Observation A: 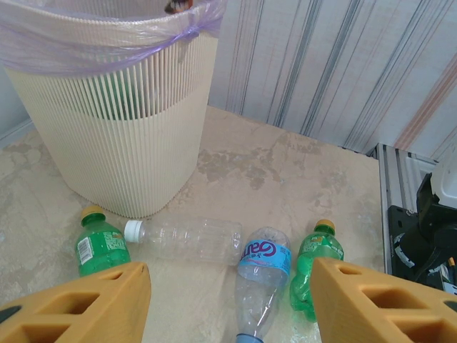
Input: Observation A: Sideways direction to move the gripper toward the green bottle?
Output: left
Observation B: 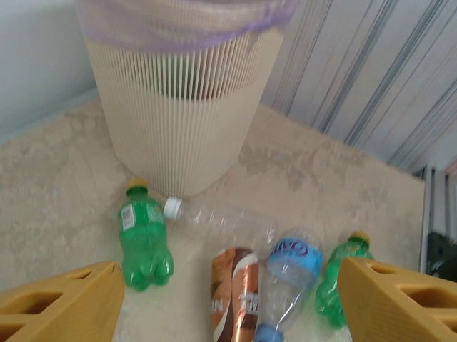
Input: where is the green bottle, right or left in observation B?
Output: left
